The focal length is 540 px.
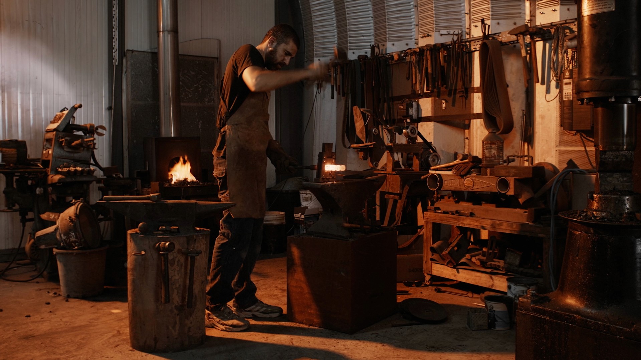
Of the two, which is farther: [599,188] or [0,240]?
[0,240]

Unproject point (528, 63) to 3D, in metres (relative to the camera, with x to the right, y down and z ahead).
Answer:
(1.87, -1.05, 4.86)

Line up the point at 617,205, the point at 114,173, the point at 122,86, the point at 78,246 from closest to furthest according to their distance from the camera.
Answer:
the point at 617,205, the point at 78,246, the point at 114,173, the point at 122,86

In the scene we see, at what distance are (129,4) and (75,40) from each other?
2.52ft

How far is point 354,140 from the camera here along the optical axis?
6367 mm

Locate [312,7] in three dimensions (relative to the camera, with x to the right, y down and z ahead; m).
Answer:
(-0.10, -2.18, 6.83)

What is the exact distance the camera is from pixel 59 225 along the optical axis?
428 cm

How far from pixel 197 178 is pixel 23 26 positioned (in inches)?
96.0

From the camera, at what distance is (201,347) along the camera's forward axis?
305 cm

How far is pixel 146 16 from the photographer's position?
21.1 feet

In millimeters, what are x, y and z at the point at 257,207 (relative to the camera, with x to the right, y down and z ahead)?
(-401, 177, 3439)

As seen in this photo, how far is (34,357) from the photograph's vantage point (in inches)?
117

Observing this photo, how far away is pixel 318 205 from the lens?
20.9 feet

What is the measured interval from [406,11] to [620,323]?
4.47 metres

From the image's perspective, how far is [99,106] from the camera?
244 inches

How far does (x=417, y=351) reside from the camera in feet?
9.92

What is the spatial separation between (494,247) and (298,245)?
175 centimetres

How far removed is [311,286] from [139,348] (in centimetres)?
106

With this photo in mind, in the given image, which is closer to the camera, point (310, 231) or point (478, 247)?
point (310, 231)

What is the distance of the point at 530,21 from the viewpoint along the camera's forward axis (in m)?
4.96

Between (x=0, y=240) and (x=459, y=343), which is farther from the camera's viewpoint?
(x=0, y=240)

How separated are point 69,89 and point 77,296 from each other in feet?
9.12

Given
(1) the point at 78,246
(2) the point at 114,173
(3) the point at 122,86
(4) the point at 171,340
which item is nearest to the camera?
(4) the point at 171,340
